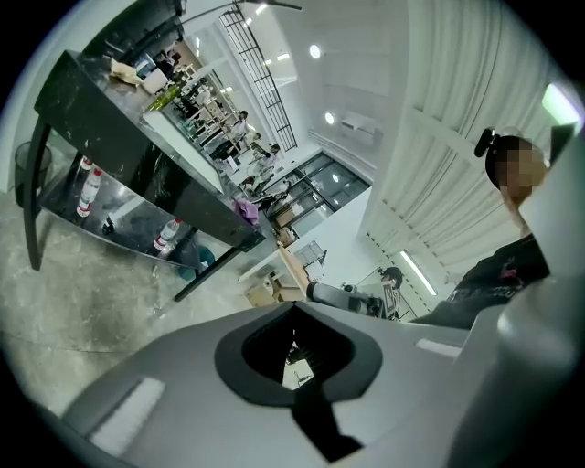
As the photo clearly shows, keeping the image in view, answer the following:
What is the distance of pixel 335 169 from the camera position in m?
5.924

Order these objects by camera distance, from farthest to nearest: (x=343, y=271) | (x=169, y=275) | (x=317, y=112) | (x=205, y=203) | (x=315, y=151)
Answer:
(x=315, y=151) > (x=317, y=112) > (x=343, y=271) > (x=169, y=275) > (x=205, y=203)

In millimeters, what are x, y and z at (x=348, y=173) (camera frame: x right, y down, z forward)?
(2519, -2674, 5659)

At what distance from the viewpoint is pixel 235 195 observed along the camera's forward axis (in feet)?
2.245

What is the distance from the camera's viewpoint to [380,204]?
8.453 feet

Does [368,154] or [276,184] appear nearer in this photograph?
[368,154]

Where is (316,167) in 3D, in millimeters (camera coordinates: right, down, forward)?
(1156, -3129, 6214)

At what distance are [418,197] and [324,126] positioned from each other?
577.9 centimetres

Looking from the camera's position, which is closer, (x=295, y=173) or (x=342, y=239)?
(x=342, y=239)

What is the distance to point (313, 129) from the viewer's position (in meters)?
6.109

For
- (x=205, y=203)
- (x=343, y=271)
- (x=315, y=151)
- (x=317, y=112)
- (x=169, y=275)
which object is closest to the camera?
(x=205, y=203)

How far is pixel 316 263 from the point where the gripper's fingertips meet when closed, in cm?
219.4

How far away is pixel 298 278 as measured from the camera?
4.926 ft

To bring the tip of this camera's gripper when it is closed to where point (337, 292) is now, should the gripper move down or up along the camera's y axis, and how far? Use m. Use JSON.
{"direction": "down", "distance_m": 0.035}

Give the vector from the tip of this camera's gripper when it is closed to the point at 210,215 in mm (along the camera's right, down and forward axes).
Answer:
(-303, -116, 341)

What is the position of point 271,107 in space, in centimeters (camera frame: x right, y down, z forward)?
(-85.4, -516.3, 447.0)

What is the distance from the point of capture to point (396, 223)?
2.442 metres

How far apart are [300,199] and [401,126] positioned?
481.6 centimetres

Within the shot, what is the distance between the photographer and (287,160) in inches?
252.67

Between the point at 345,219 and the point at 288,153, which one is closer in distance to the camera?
the point at 345,219

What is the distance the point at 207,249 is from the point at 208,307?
20.42 inches

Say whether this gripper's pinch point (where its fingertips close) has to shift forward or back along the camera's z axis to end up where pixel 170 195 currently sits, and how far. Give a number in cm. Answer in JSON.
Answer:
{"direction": "forward", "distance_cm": 20.4}

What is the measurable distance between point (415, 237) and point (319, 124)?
20.842ft

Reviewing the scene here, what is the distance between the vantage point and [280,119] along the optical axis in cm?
504.2

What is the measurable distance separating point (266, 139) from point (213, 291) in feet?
21.788

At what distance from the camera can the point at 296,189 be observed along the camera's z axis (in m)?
6.020

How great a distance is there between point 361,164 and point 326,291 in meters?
6.252
